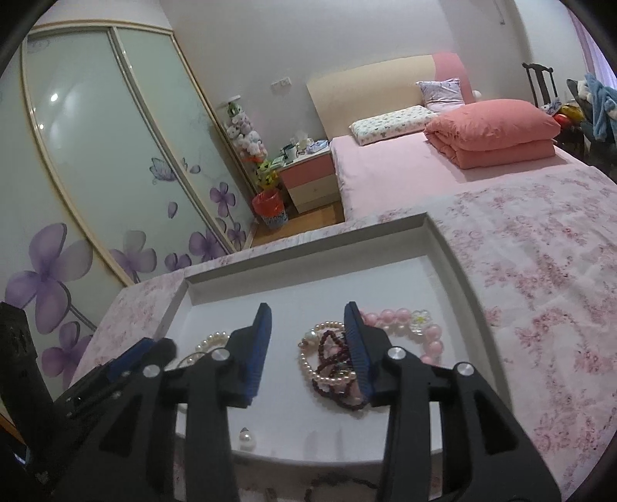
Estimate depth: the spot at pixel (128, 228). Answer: 924 mm
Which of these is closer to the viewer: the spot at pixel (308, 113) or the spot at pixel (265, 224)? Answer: the spot at pixel (308, 113)
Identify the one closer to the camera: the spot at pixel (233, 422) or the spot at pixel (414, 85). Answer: the spot at pixel (233, 422)
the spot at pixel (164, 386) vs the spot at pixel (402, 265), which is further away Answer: the spot at pixel (402, 265)
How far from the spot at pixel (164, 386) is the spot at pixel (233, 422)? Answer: 139 mm
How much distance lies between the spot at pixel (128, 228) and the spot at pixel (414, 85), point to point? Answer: 2298 mm
